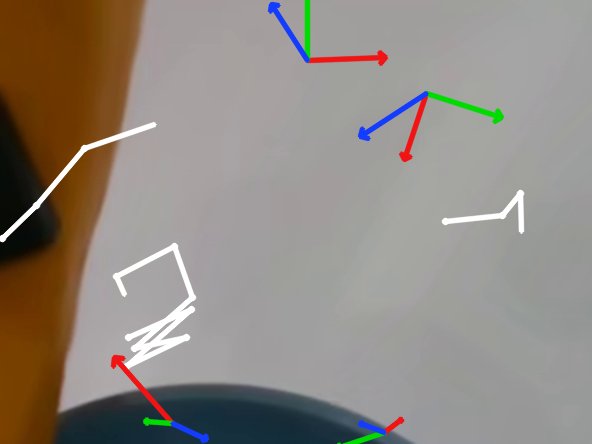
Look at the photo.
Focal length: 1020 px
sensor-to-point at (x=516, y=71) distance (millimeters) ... 426
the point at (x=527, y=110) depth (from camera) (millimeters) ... 410
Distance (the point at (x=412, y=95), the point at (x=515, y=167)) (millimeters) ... 68
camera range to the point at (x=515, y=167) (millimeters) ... 393
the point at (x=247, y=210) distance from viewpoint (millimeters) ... 428
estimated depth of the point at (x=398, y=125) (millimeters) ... 431
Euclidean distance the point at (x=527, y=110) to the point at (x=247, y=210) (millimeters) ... 122
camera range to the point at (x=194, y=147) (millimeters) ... 464
